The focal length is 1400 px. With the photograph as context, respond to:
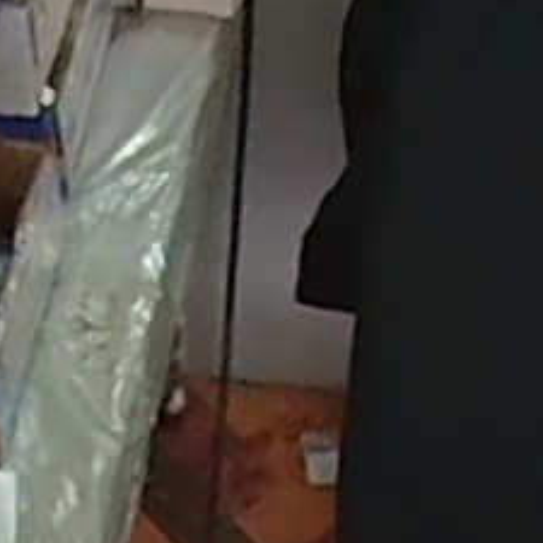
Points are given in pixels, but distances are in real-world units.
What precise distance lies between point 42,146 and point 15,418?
0.149m

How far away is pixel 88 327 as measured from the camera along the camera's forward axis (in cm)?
76.7

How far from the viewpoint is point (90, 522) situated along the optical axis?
2.267 ft

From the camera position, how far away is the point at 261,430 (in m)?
1.519

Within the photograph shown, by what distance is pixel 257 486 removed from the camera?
1.518m

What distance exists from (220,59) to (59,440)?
33.7 centimetres

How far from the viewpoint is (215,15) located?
3.019 ft

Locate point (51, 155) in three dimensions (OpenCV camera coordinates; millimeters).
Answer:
(-121, -64, 761)

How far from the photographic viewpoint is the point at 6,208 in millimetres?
774

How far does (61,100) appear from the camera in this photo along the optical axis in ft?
2.619

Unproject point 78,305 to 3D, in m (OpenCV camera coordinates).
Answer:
(-0.108, 0.019, 0.778)

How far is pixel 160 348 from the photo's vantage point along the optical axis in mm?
773

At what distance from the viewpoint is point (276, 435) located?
152.1 centimetres

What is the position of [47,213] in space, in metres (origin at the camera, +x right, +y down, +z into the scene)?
(-0.123, -0.032, 0.761)
